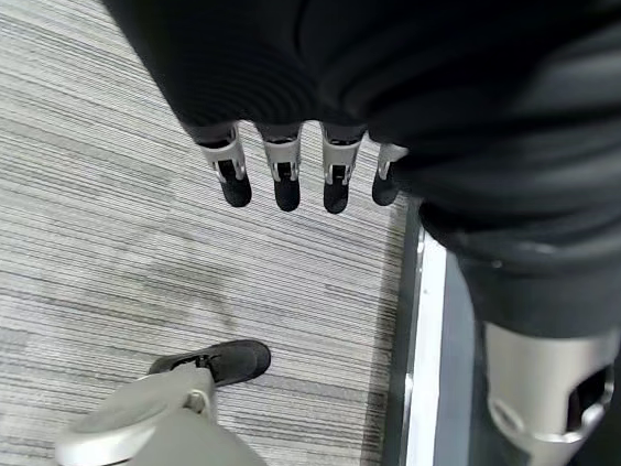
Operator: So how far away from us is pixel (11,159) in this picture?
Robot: 56.9 centimeters.
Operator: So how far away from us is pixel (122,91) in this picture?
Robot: 65.1 centimeters.
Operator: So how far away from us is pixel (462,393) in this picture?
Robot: 52.1 centimeters.
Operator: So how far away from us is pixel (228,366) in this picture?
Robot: 55.7 centimeters.
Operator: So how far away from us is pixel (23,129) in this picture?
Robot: 58.6 centimeters.
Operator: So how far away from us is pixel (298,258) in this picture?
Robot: 66.6 centimeters.
